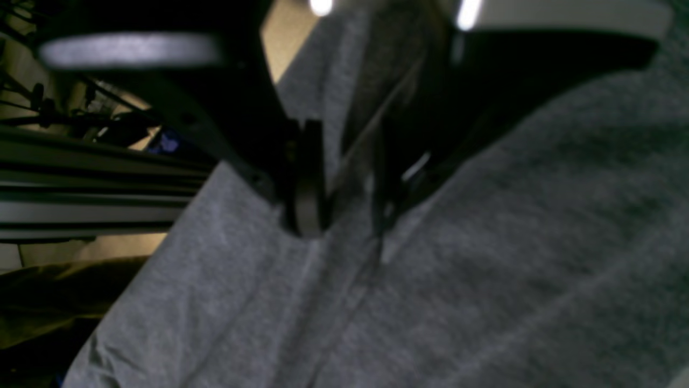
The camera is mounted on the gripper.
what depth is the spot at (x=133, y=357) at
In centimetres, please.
That's 19.8 centimetres.
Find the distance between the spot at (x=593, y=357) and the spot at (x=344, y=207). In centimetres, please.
Just about 10.1 centimetres.
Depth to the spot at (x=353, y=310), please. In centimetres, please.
About 13.5 centimetres.
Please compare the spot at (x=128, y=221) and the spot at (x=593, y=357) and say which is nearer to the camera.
It looks like the spot at (x=593, y=357) is nearer.
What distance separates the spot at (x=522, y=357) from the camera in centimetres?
10.3 centimetres or so.
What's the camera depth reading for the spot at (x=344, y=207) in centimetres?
About 13.1 centimetres from the camera.
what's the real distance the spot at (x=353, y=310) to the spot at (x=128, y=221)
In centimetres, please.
24.4 centimetres or so.
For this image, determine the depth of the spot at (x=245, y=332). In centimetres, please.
Somewhere near 15.9 centimetres.
